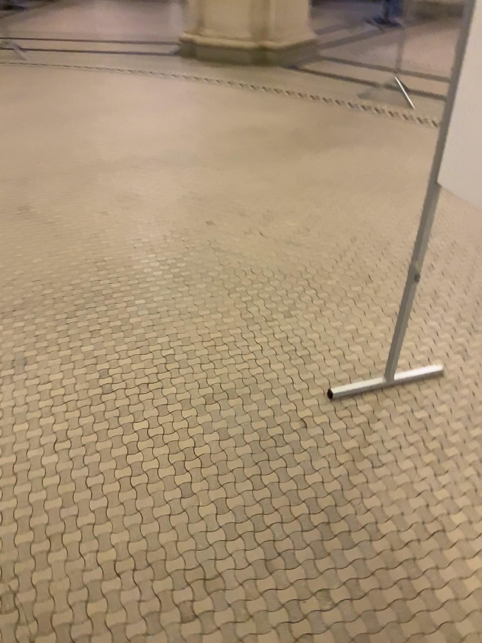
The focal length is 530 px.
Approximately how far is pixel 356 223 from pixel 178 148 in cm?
152

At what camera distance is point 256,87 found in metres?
4.88

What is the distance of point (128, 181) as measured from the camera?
3205mm

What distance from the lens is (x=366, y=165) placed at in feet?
11.1

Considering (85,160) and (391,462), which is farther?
(85,160)

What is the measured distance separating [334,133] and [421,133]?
2.17 ft

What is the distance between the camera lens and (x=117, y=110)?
4355 millimetres

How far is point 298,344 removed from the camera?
78.5 inches

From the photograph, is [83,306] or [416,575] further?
[83,306]

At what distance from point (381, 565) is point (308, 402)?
57cm

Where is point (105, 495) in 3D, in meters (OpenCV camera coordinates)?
(-0.37, 0.50, 1.48)

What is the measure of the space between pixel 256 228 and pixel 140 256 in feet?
2.01

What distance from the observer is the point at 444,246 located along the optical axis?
2.59 meters

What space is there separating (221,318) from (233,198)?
1.11m

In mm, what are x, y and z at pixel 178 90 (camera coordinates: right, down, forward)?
(-558, -2028, 4820)

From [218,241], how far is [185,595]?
170 cm

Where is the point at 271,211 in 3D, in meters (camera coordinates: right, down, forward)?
(0.17, -0.56, 2.87)

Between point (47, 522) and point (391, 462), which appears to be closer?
point (47, 522)

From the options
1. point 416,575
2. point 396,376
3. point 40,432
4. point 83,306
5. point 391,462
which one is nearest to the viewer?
point 416,575

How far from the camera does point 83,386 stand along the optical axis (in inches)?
71.6

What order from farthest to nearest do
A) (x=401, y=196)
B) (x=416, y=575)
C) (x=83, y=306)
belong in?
(x=401, y=196) > (x=83, y=306) > (x=416, y=575)

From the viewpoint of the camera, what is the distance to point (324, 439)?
64.3 inches

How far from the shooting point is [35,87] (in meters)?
4.93
